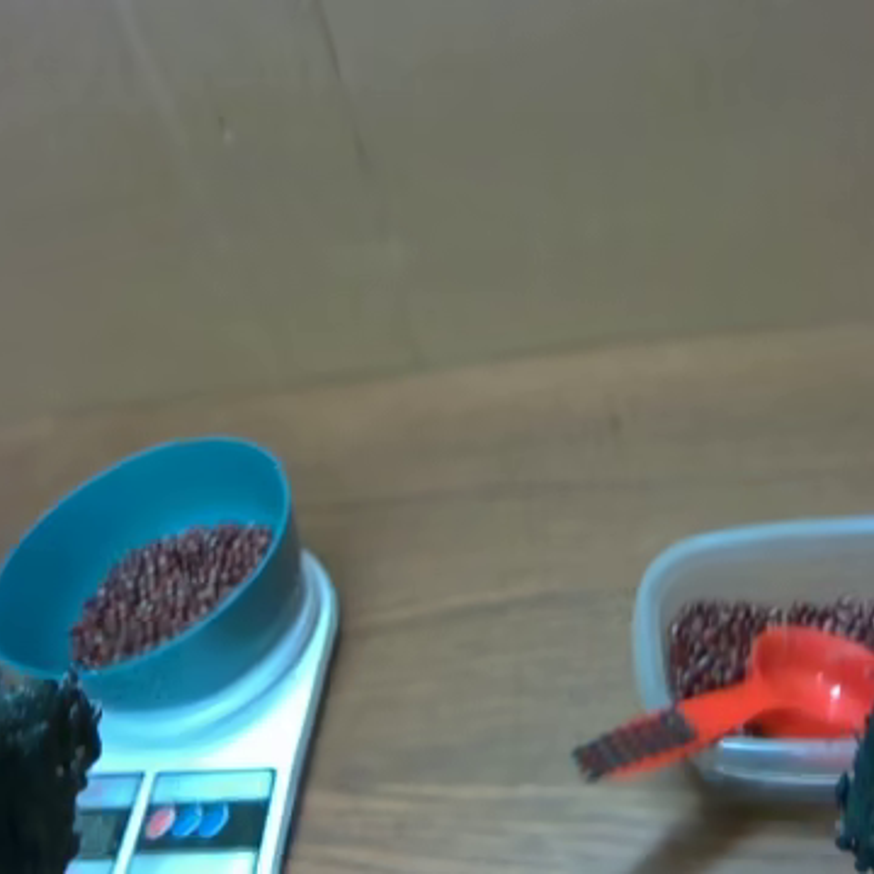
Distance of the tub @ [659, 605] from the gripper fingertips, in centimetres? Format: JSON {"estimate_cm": 28.0}
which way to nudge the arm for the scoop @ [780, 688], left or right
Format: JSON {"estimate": "right"}
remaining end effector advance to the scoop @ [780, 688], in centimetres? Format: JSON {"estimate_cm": 17.8}
